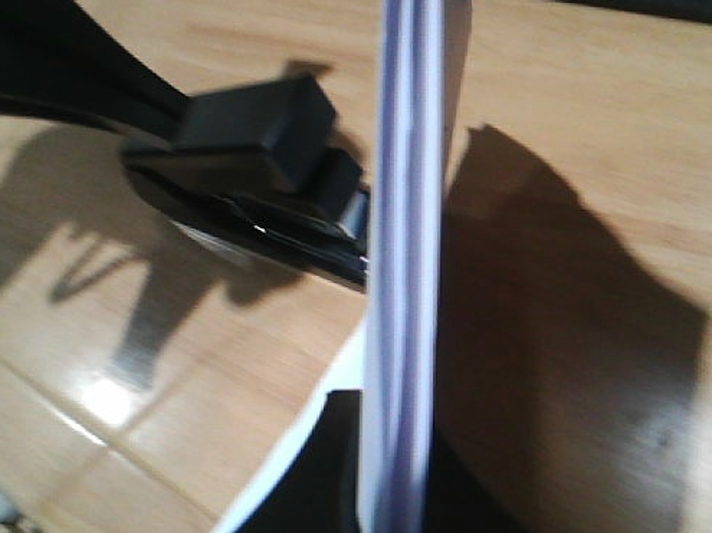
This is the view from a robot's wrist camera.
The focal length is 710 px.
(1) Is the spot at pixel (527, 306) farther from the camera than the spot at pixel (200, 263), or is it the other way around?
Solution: the spot at pixel (200, 263)
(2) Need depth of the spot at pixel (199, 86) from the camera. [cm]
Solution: 39.6 centimeters
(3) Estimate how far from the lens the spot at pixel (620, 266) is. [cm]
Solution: 25.5 centimeters
